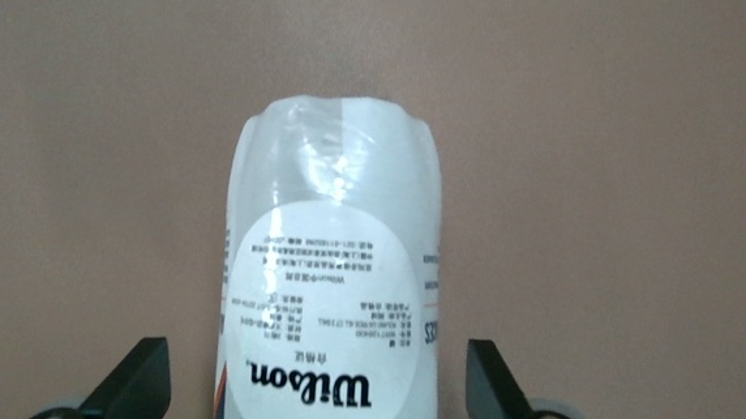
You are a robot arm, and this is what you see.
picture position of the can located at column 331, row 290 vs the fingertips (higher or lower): higher
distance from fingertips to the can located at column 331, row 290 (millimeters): 37
